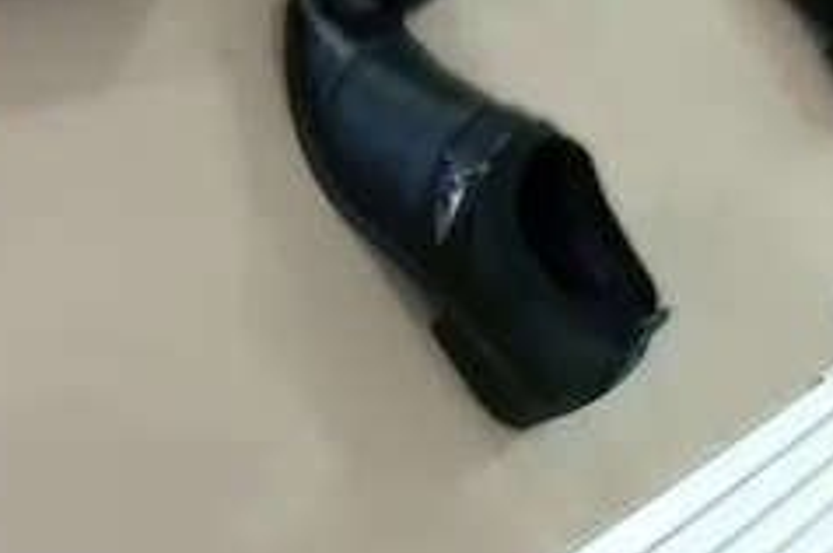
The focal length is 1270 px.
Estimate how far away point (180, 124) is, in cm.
60.3
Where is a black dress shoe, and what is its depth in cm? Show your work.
Pixel: (456, 180)
Edge pixels: (375, 243), (538, 122)
Apparent size = √((538 - 375)² + (243 - 122)²) = 203 px
True size ≈ 10.1 cm
Depth = focal length × true size / apparent size = 1270 × 10.1 / 203 = 63.2 cm
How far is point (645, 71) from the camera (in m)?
0.820
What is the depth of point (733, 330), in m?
0.771
